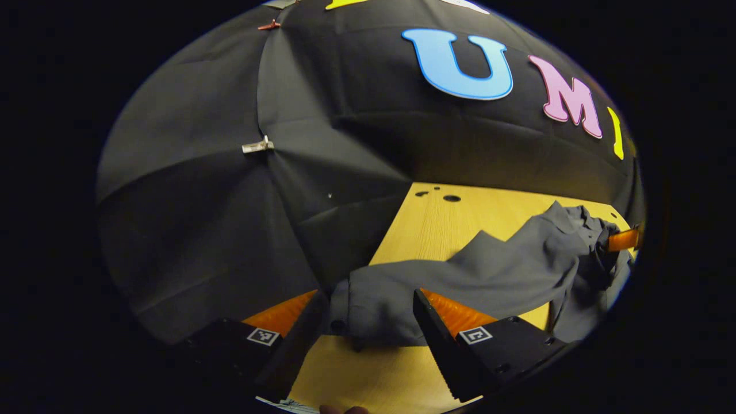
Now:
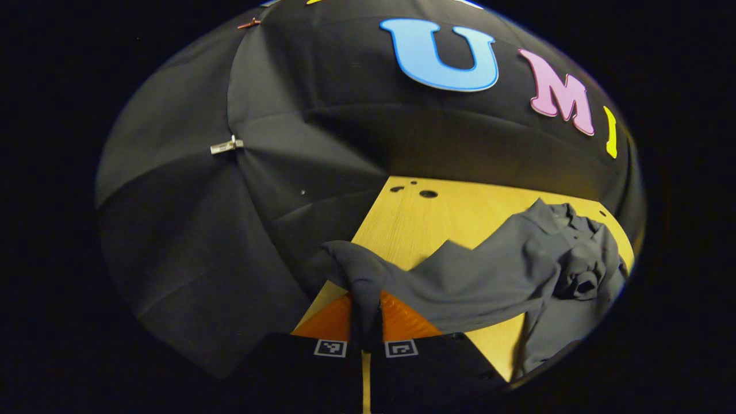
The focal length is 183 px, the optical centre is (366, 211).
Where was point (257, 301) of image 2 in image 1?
[278, 301]
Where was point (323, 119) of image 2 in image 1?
[351, 125]
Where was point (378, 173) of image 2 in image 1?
[402, 179]
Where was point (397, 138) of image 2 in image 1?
[422, 144]
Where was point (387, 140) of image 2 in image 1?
[412, 147]
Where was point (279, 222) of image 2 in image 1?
[306, 223]
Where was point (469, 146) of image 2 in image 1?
[489, 152]
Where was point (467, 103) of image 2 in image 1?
[486, 111]
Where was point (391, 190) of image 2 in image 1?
[416, 194]
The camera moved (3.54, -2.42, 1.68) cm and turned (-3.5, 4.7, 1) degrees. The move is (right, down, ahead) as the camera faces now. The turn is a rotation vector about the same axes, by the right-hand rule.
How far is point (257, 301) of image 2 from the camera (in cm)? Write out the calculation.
Same point in image 1: (278, 301)
Lens distortion: too large to triangulate
Depth by eye ≈ 45.1 cm
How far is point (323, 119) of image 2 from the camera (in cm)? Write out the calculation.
Same point in image 1: (351, 125)
Lens distortion: too large to triangulate
Depth by eye ≈ 50.0 cm
